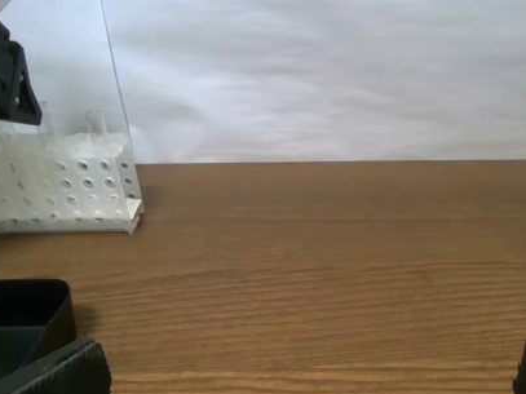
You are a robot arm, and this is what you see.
Prompt: how much left or right till im lined up with the white rack at (x=26, y=182)
Measure in mm. No need to be exact.
Response: 307 mm left

Prompt: How far forward until the jaws are level with the white rack at (x=26, y=182) (mm)? No need to be exact.
Response: approximately 294 mm

